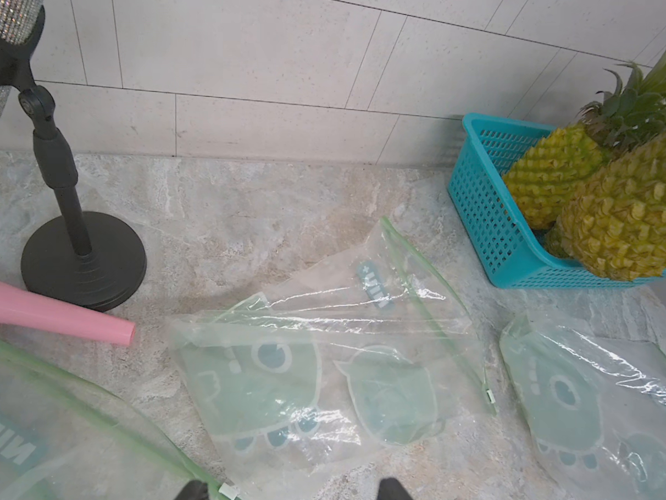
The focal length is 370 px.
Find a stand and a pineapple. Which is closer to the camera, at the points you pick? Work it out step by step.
Stand: pixel (82, 254), depth ≈ 36.0 cm
Pineapple: pixel (649, 103), depth ≈ 44.9 cm
Comparison: 36.0 < 44.9
Closer: stand
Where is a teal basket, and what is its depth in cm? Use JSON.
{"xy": [517, 263], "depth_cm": 46.7}
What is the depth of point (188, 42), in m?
0.402
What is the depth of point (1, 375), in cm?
30.4
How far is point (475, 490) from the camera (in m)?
0.368
